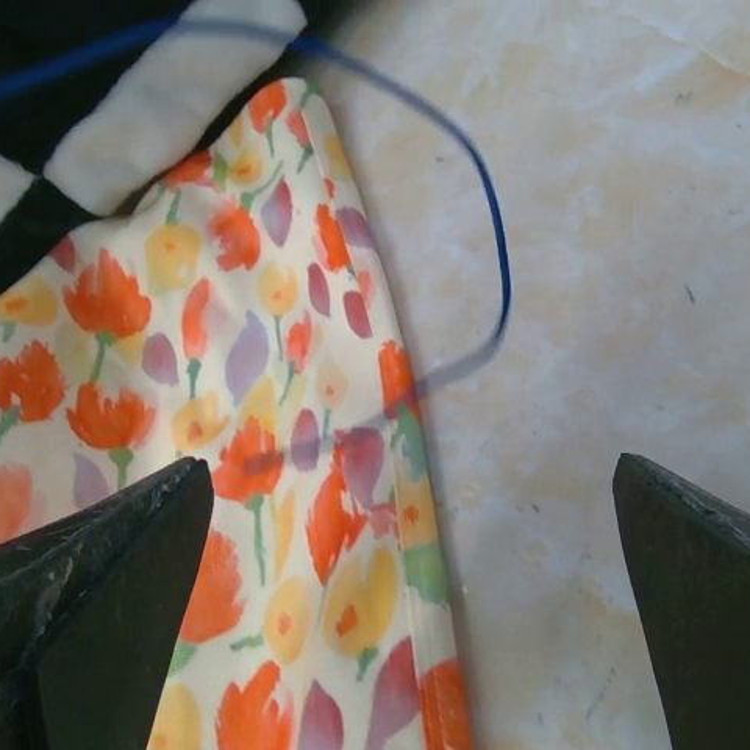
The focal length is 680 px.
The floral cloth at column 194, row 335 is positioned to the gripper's left.
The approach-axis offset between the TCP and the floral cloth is 128mm.
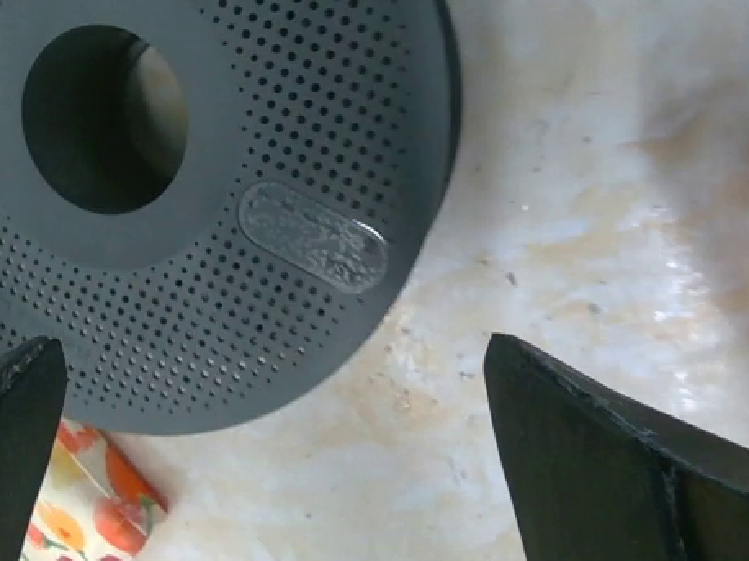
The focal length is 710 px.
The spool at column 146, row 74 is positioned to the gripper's left.
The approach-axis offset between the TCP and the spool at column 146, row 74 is 144mm.
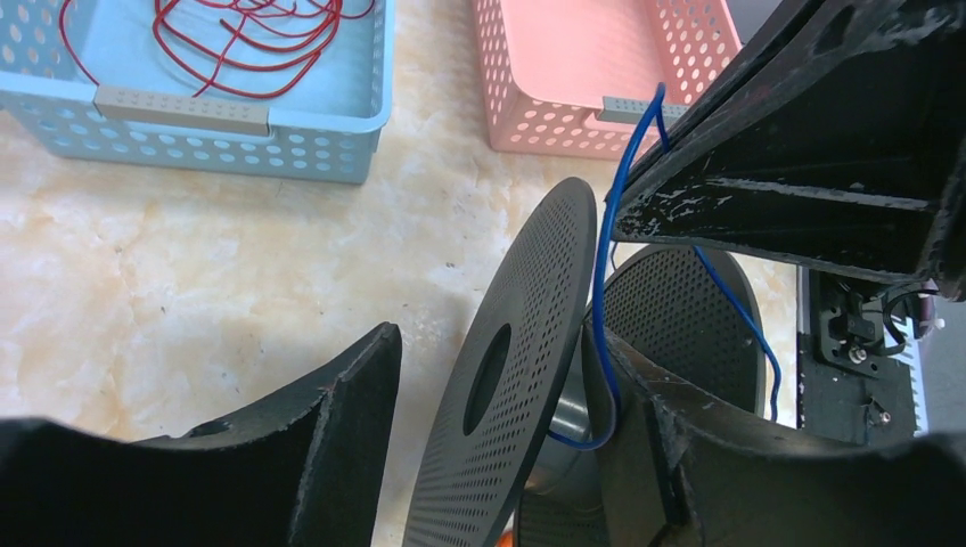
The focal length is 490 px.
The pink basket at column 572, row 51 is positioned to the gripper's right.
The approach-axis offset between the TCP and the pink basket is 377mm.
